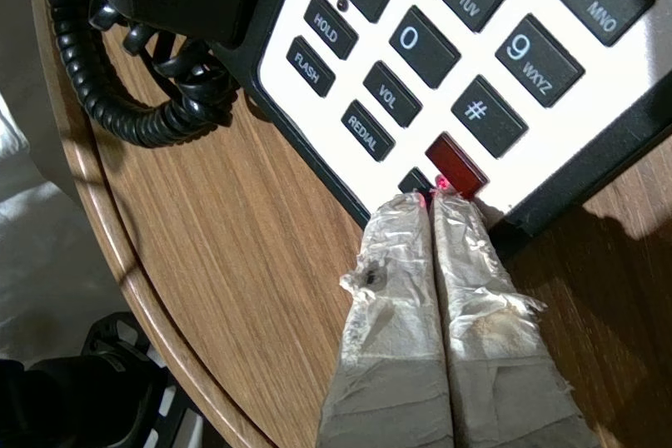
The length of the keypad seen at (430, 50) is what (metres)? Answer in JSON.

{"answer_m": 0.015}

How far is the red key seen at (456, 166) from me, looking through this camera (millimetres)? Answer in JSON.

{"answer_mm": 121}

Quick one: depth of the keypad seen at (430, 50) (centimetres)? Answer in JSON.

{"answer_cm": 11.4}

